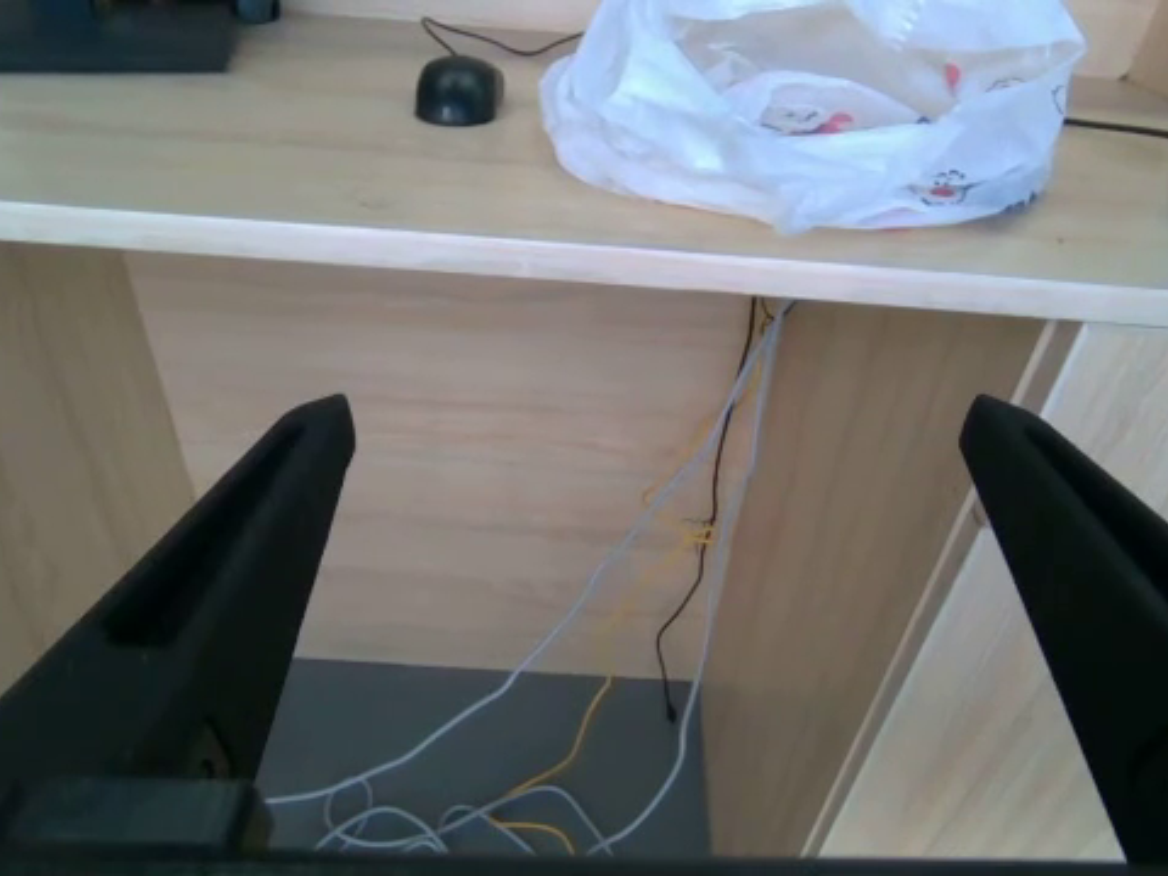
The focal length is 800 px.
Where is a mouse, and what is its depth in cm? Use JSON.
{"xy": [458, 93], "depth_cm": 49.6}
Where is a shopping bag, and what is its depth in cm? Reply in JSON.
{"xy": [826, 110], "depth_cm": 50.3}
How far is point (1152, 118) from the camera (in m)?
0.622
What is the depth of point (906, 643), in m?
0.543
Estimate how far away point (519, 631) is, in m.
1.241
